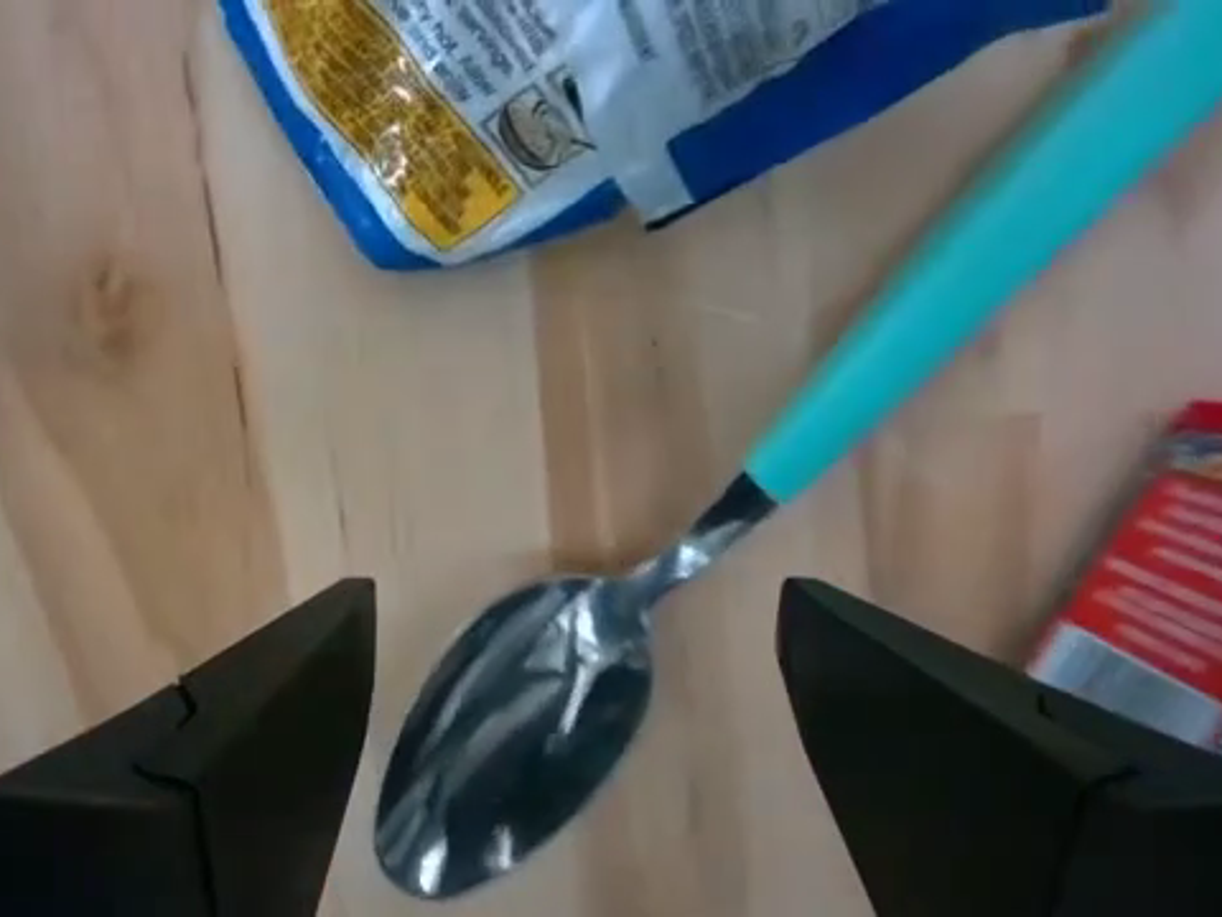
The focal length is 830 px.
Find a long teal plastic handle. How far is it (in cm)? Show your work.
Position in the image: (1195, 49)
Endpoints: (979, 181), (1050, 258)
Size in the image = sqrt((1050 - 979)**2 + (258 - 181)**2) = 105 px
True size ~ 1.6 cm
Depth = focal length * true size / size in the image = 830 * 1.6 / 105 = 12.6 cm
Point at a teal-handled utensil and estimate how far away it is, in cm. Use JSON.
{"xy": [533, 701], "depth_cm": 13.3}
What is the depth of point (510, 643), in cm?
13.3
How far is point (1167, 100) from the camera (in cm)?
11.9
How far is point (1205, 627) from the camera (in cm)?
12.4
